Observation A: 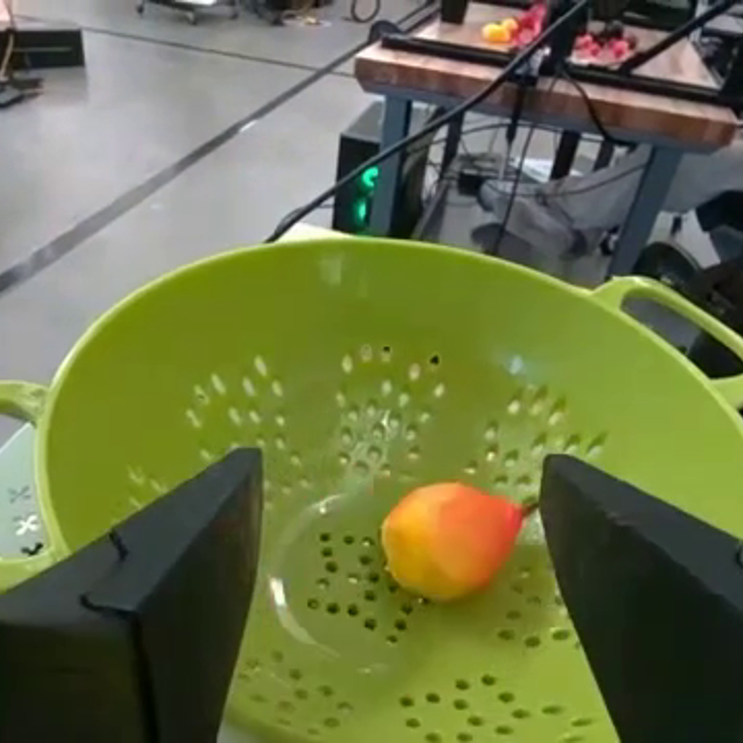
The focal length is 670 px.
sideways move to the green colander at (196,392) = left 51 millimeters
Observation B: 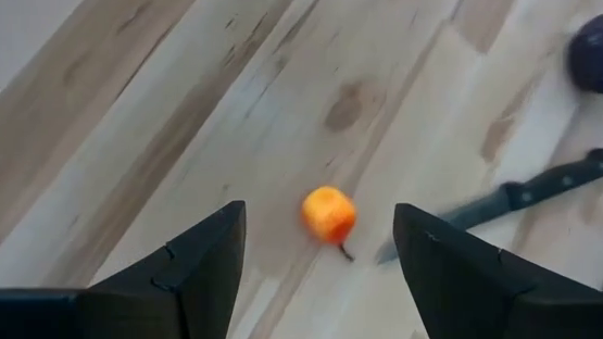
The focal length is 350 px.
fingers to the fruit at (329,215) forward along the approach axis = 72 millimeters
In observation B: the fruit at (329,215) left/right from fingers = right 12 millimeters
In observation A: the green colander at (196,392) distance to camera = 183 millimeters
